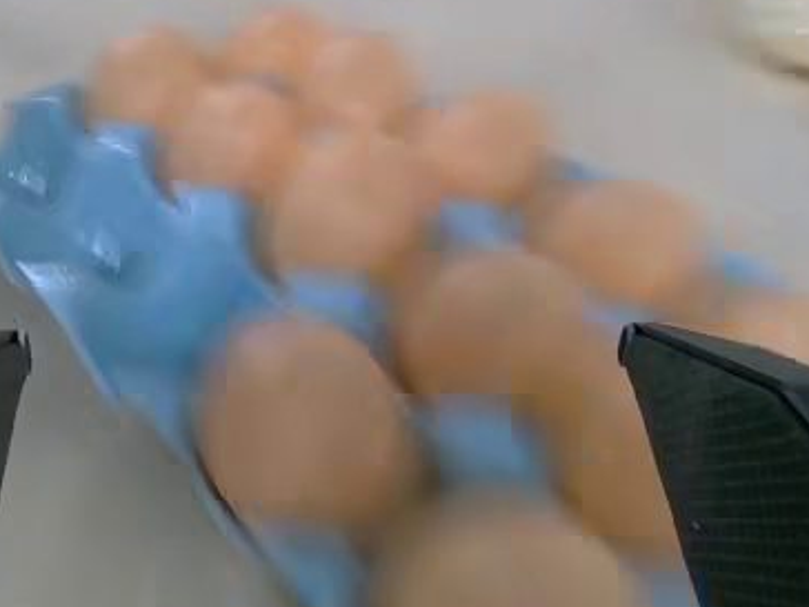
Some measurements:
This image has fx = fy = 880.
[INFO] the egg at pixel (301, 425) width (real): 0.04 metres
